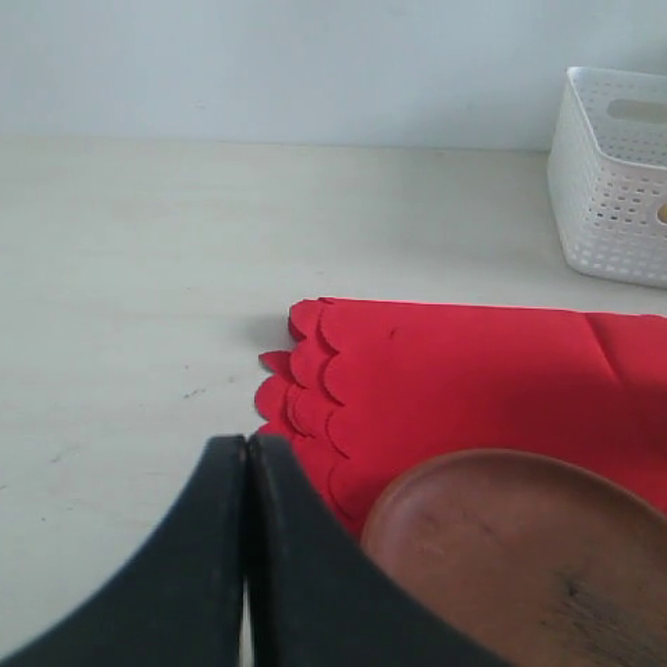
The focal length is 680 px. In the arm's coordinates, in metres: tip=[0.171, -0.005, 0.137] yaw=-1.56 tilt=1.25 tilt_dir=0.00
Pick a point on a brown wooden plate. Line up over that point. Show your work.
Brown wooden plate: at (527, 555)
Going straight down, the gripper lands: below the image
Error right in the image ≈ 0.122 m
Error up in the image ≈ 0.085 m
Image right, in the arm's axes = (cos(yaw), sin(yaw)) = (cos(-1.56), sin(-1.56)) = (0.011, -1.000)
Image up, in the arm's axes = (-sin(yaw), cos(yaw)) = (1.000, 0.011)
Move = error right * image right + error up * image up = 0.122 * (0.011, -1.000) + 0.085 * (1.000, 0.011) = (0.086, -0.121) m
Goal = tip + move = (0.171, -0.005) + (0.086, -0.121) = (0.257, -0.126) m
Length of the move = sqrt(0.086^2 + (-0.121)^2) = 0.148 m
Already lined up (within 0.02 m)? 0.148 >= 0.02, so no
